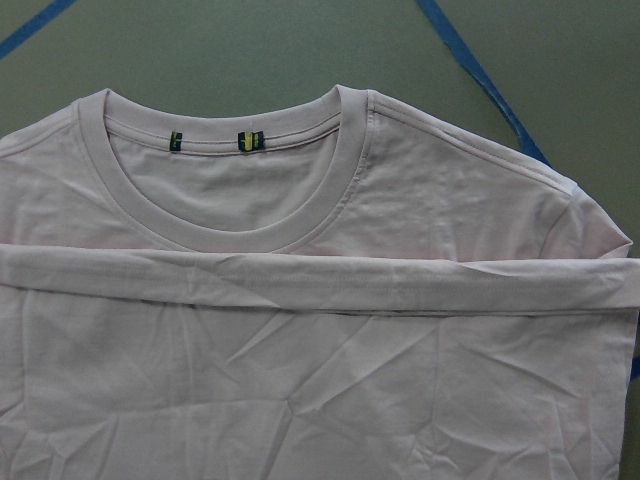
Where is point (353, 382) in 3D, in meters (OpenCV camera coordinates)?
(0.020, 0.089, 0.285)

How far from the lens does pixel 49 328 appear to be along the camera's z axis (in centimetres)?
30.6

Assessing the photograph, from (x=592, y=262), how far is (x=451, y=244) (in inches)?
3.08

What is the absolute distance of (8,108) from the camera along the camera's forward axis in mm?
315

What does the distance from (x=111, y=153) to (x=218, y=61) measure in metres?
0.093

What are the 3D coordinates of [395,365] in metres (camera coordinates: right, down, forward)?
(0.045, 0.078, 0.282)

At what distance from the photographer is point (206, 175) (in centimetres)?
29.9

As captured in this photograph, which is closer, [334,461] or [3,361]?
[334,461]

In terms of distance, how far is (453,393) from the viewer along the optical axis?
0.278 meters

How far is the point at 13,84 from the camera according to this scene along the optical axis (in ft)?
1.031

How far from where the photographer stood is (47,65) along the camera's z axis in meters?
0.311

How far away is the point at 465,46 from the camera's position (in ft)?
0.924

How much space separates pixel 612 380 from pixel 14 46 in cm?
43.6

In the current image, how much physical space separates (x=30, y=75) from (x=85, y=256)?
13.0cm

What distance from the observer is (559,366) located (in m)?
0.271

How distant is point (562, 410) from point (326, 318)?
0.483 feet

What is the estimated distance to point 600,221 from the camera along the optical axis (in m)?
0.268

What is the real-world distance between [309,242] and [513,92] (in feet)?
0.502

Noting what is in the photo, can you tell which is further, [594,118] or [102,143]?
[102,143]

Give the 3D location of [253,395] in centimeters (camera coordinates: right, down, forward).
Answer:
(-4.3, 9.9, 29.2)

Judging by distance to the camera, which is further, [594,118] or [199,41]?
[199,41]
